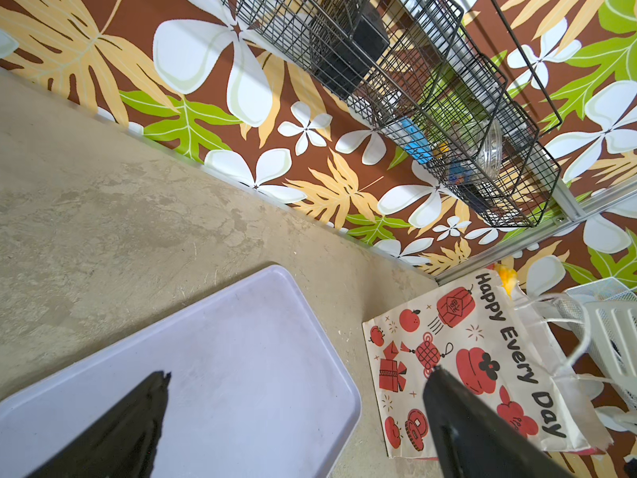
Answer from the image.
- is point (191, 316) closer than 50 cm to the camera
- Yes
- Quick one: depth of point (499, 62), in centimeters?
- Around 43.0 cm.
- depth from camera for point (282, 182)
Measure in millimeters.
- 575 mm.
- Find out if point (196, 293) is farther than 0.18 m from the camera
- Yes
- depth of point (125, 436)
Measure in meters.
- Close to 0.070 m.
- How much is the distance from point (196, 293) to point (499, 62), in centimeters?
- My estimate is 56.2 cm.
